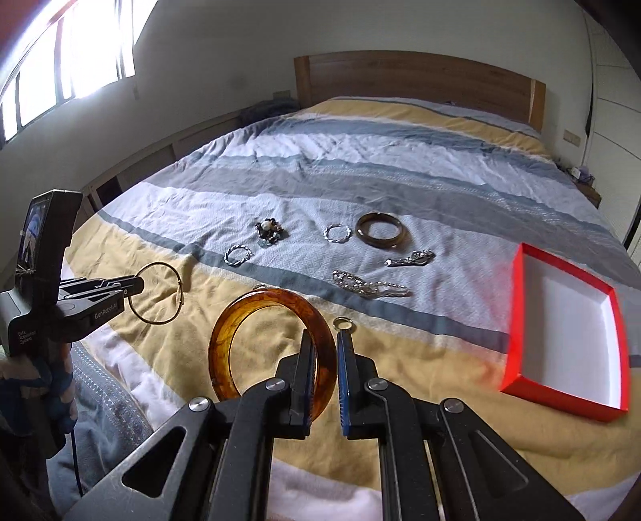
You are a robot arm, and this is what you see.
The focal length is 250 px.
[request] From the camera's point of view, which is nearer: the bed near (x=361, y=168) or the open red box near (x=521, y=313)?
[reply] The open red box.
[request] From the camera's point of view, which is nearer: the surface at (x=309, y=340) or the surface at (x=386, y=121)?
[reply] The surface at (x=309, y=340).
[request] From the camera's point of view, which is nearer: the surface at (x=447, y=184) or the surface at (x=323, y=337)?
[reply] The surface at (x=323, y=337).
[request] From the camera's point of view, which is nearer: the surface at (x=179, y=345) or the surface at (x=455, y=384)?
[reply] The surface at (x=455, y=384).
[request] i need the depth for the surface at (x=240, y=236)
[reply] Approx. 38 centimeters.
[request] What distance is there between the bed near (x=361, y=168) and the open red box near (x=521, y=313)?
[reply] Approx. 49 centimeters.
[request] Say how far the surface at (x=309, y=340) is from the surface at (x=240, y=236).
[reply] Approx. 31 centimeters.
